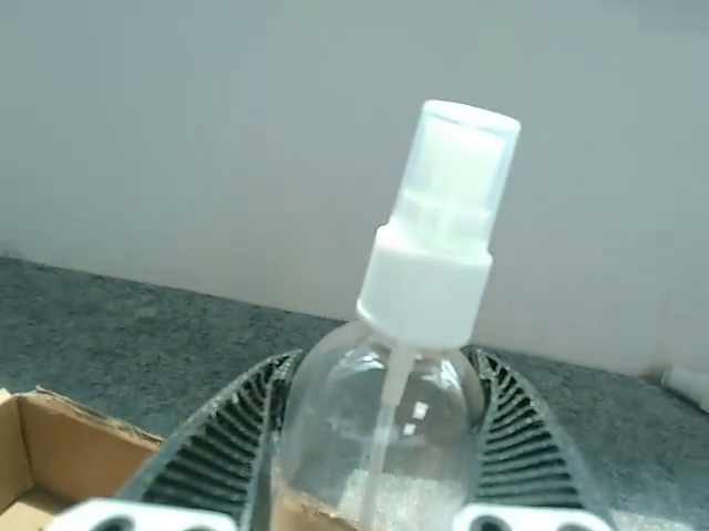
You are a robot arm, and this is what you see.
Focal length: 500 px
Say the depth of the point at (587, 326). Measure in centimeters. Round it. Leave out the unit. 31
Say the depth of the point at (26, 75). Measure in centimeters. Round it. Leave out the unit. 26
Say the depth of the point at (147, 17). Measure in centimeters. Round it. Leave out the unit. 25
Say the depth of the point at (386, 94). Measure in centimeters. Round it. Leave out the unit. 26
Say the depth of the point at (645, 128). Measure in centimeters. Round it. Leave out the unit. 26
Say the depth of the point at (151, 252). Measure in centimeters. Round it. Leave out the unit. 30
